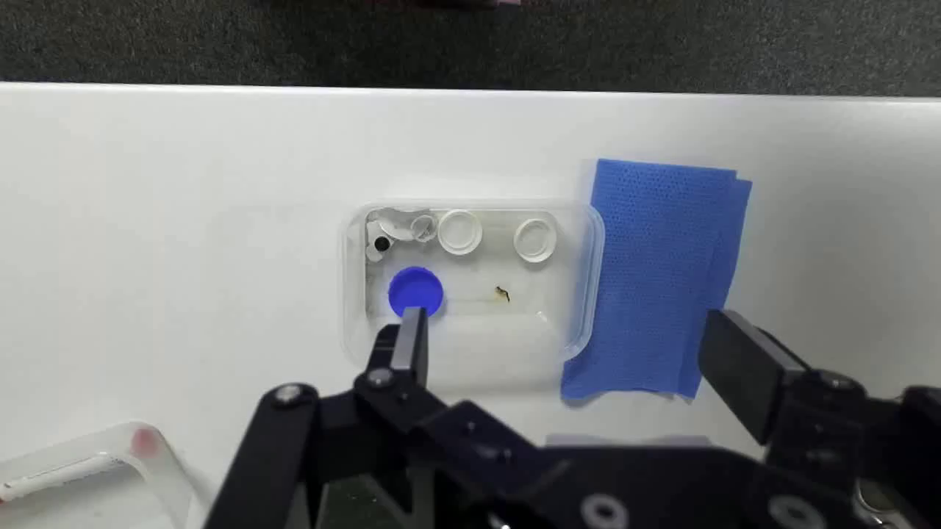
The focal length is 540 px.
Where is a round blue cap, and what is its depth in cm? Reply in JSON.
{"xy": [416, 291], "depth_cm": 37.9}
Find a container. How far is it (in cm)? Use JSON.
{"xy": [511, 322], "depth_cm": 41.1}
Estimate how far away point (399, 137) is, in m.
0.352
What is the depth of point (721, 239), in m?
0.422
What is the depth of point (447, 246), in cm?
36.8
